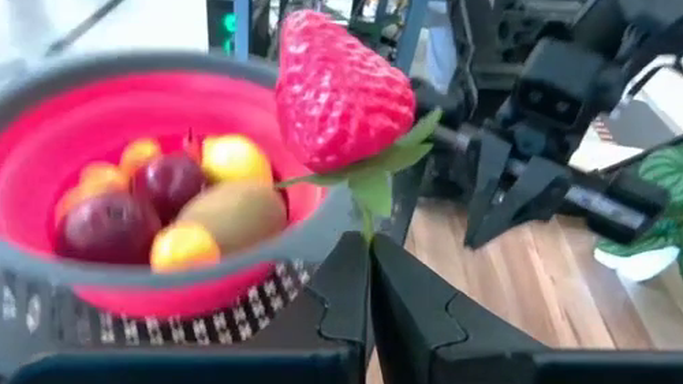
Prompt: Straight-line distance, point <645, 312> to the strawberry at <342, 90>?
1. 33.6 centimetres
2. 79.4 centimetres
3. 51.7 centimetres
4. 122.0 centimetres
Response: 3

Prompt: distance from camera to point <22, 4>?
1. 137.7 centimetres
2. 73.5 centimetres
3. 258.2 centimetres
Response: 3

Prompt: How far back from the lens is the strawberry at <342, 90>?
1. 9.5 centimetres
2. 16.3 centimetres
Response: 1

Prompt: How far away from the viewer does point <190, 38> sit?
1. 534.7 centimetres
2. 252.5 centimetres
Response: 2

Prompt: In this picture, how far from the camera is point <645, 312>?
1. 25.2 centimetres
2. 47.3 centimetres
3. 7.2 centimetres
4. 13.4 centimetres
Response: 2

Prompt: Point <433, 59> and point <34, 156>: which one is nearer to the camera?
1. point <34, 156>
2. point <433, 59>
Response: 1

